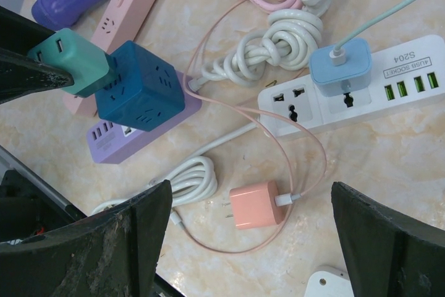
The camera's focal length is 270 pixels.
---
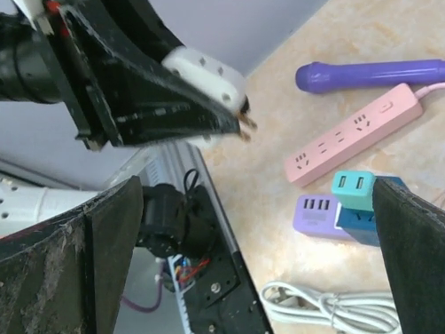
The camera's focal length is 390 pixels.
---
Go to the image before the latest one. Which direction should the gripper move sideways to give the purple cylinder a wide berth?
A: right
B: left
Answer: A
